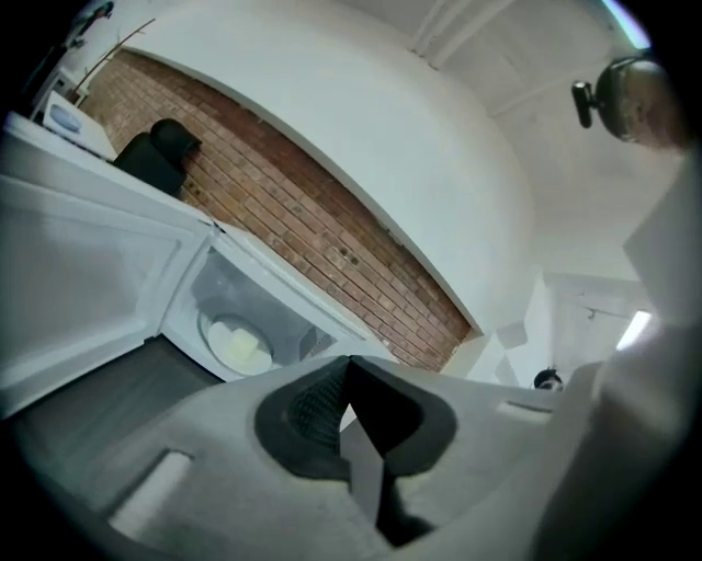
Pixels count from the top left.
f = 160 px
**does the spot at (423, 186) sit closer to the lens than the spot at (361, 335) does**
No

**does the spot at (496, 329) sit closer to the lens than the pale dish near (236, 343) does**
No

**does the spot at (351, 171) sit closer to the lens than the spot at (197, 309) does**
No

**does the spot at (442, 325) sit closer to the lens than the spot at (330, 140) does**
No

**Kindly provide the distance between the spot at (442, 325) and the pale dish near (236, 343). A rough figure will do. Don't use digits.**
One hundred sixteen centimetres

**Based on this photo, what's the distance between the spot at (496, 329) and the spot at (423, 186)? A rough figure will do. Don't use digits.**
One hundred seventeen centimetres

